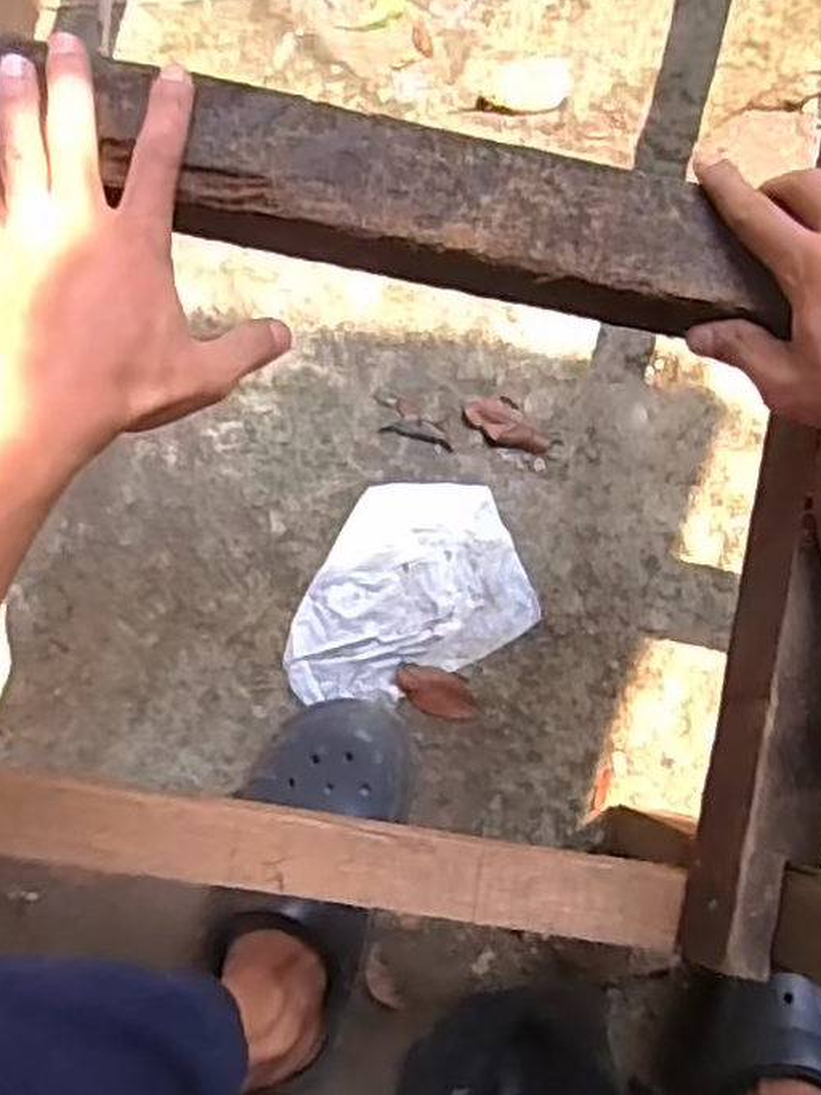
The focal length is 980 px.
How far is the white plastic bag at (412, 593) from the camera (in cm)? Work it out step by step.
Edge pixels: (292, 617), (540, 615)
Real size ≈ 19.4 cm
Apparent size = √((540 - 292)² + (617 - 615)²) = 248 px
Depth = focal length · real size / apparent size = 980 · 19.4 / 248 = 76.7 cm
